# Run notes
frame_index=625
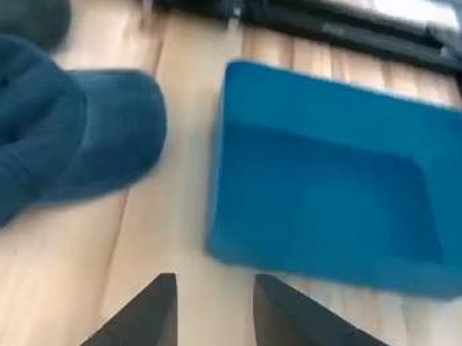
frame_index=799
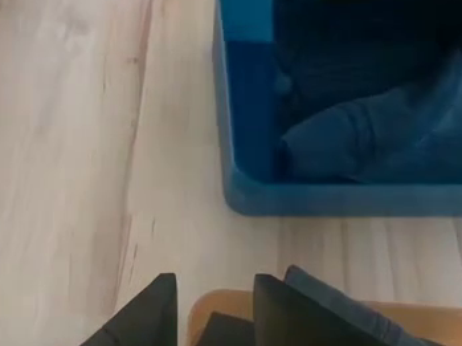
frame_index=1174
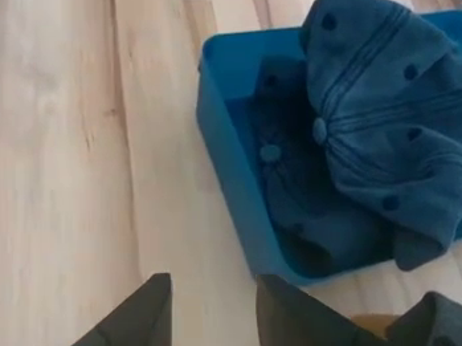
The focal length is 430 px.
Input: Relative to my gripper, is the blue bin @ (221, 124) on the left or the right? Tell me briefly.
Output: Right for the blue bin @ (221, 124).
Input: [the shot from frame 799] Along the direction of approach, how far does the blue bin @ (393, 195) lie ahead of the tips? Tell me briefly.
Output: That'd be 181 mm.
